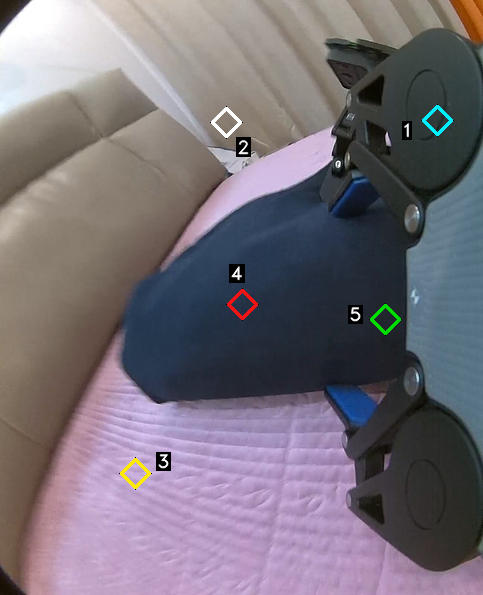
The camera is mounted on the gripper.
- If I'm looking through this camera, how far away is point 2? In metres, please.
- 1.165 metres.
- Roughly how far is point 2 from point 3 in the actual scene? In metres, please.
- 1.417 metres.
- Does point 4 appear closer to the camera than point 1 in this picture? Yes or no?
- No.
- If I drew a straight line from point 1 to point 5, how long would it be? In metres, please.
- 0.089 metres.
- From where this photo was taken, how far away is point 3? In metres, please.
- 0.200 metres.
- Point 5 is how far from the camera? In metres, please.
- 0.114 metres.
